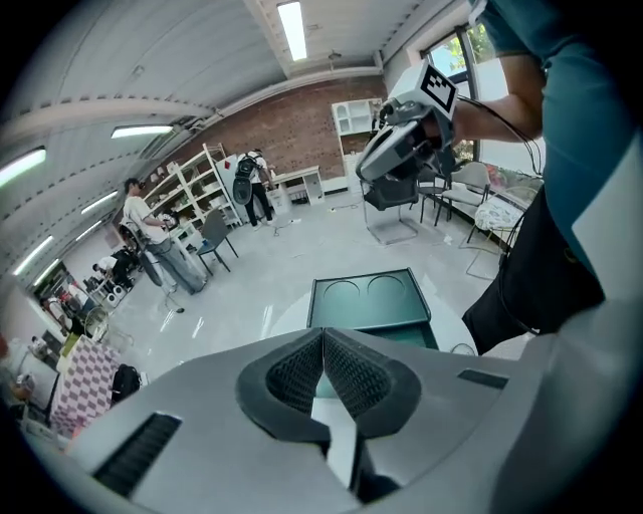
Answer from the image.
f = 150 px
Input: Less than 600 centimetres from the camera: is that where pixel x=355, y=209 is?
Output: Yes.
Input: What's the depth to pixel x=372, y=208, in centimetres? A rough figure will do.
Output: About 354 centimetres.
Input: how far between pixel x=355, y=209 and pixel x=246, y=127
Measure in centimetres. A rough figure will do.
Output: Roughly 445 centimetres.
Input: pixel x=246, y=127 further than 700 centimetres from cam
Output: No.
